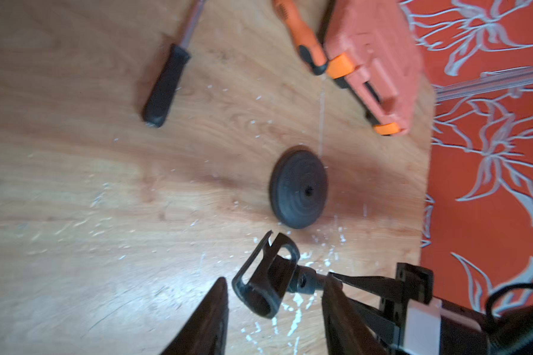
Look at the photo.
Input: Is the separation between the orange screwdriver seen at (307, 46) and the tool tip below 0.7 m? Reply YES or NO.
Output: YES.
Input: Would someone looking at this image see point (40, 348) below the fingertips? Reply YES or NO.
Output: YES.
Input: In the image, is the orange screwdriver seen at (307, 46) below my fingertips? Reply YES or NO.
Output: NO.
